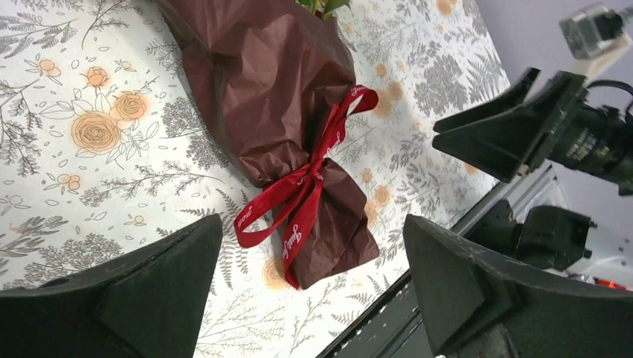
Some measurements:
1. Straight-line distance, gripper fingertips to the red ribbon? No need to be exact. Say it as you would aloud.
twenty centimetres
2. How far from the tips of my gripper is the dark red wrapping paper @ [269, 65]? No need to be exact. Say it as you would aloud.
twenty-two centimetres
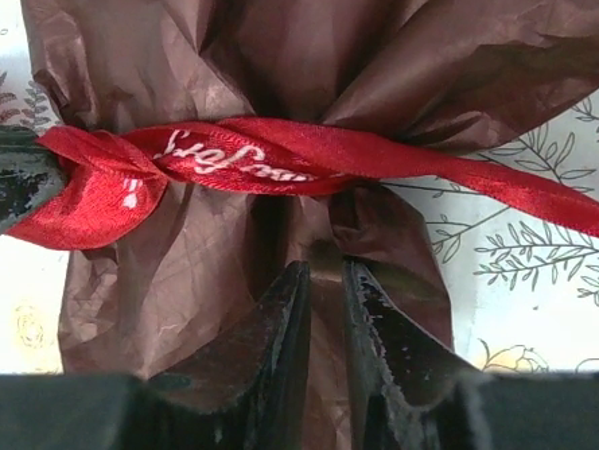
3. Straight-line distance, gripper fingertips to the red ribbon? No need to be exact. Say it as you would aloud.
four centimetres
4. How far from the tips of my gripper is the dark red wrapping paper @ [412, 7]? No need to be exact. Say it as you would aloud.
seven centimetres
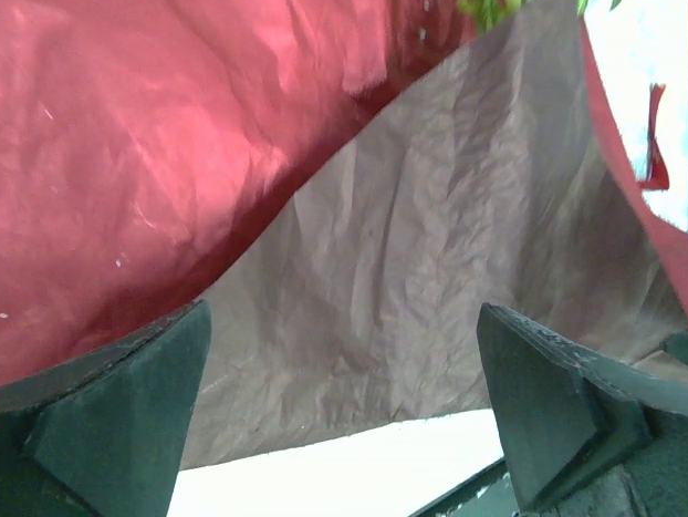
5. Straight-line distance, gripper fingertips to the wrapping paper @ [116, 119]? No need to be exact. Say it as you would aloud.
eleven centimetres
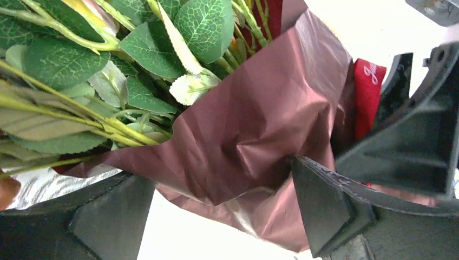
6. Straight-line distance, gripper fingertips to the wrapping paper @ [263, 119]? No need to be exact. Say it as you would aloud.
four centimetres
